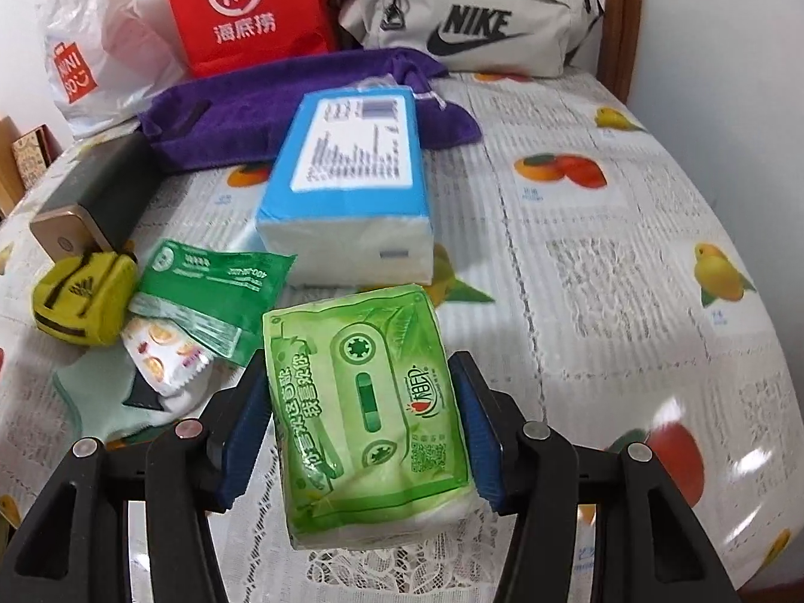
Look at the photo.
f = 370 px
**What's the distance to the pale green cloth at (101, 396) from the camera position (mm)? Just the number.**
170

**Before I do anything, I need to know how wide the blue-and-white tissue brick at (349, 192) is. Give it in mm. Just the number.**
87

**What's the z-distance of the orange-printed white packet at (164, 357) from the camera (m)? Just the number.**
0.171

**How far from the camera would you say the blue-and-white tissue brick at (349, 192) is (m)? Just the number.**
0.184

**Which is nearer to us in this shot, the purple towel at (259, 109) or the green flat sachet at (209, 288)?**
green flat sachet

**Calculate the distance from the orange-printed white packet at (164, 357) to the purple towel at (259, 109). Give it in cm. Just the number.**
33.4

